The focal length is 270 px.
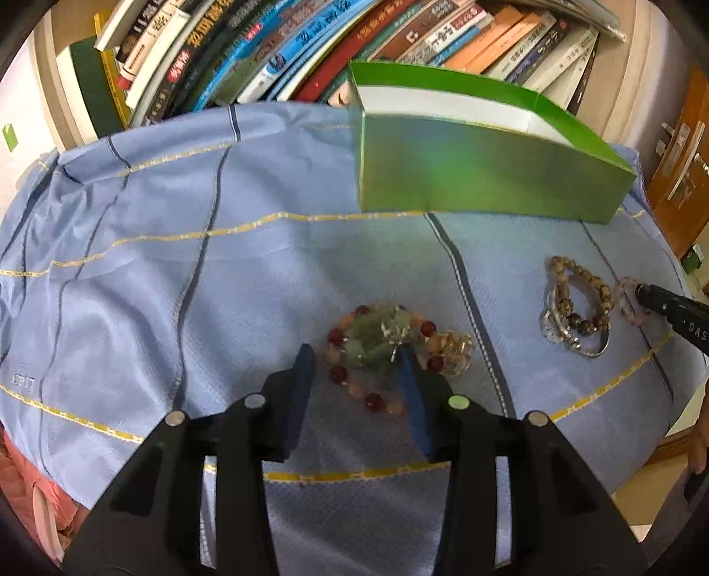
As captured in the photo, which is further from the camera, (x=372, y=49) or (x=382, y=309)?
(x=372, y=49)

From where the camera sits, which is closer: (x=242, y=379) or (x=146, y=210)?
(x=242, y=379)

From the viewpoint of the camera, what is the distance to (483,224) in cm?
18.2

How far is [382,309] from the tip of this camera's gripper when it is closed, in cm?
2.6

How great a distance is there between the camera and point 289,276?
155 mm

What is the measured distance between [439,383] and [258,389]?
0.081 meters

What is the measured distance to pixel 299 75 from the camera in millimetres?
248

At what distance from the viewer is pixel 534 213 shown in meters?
0.188

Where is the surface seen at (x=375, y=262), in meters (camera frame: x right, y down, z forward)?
(0.012, -0.012, 0.161)

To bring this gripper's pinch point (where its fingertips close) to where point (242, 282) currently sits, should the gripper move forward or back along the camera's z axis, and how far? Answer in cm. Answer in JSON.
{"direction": "forward", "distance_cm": 2.2}

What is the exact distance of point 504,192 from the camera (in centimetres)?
17.1

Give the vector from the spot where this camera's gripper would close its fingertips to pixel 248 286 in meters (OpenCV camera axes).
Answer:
(-0.062, -0.032, 0.020)

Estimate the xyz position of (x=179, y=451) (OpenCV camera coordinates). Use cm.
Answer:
(-4.7, 4.6, 5.1)

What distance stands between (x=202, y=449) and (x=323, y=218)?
0.508 ft

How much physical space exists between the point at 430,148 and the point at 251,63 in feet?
0.874

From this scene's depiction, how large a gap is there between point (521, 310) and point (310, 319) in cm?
12.5

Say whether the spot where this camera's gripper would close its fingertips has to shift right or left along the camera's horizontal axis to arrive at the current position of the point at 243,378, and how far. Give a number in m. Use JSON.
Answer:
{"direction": "left", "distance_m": 0.054}

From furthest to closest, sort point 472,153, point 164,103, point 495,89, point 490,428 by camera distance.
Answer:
point 495,89
point 164,103
point 472,153
point 490,428

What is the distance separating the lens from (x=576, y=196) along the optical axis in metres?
0.169

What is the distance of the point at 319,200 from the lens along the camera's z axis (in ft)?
0.638

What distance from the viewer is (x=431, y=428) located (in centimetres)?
6.9

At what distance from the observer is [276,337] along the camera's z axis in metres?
0.133

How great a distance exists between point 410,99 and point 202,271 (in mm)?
304

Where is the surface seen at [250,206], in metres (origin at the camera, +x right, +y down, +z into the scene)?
(-0.080, -0.057, 0.192)

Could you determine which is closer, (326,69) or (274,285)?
(274,285)

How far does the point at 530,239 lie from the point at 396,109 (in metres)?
0.232

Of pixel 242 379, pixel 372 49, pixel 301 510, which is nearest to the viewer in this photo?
pixel 301 510
